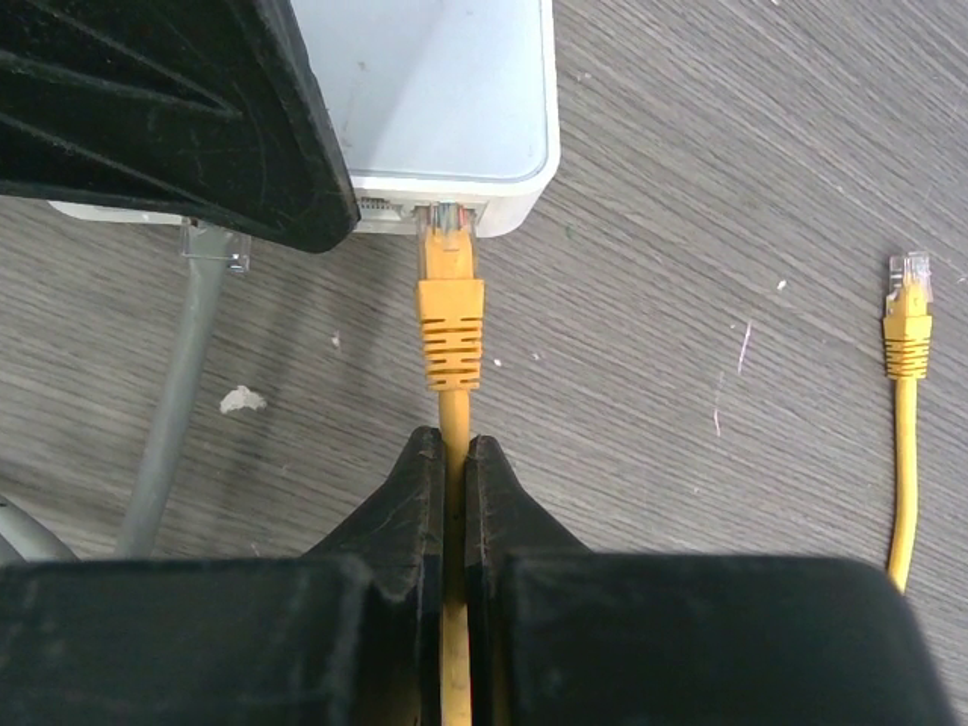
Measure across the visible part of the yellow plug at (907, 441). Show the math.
Real size ≈ 12.0 cm
Edges: (907, 254), (907, 580)
Apparent size = 580 - 254 = 326 px
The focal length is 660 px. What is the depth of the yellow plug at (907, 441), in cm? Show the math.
Distance = focal length · real size / apparent size = 660 · 12.0 / 326 = 24.3 cm
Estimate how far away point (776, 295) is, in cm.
21.4
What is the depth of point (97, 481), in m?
0.150
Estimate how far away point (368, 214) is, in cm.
13.2
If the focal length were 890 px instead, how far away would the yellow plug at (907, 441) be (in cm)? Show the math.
Distance = focal length · real size / apparent size = 890 · 12.0 / 326 = 32.8 cm
